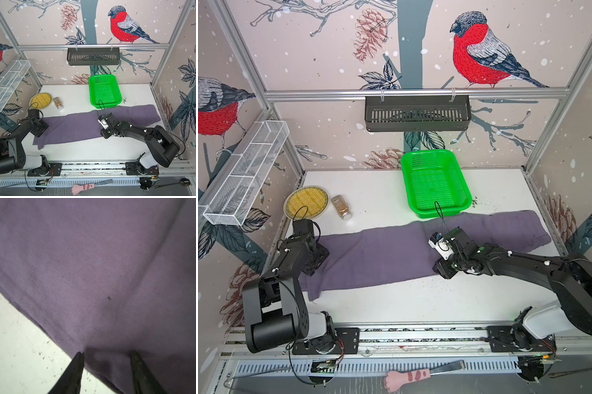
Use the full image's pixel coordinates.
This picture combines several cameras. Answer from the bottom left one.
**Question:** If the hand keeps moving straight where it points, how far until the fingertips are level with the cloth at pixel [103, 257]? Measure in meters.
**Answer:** 0.049

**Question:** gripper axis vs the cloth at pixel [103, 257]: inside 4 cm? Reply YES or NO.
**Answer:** NO.

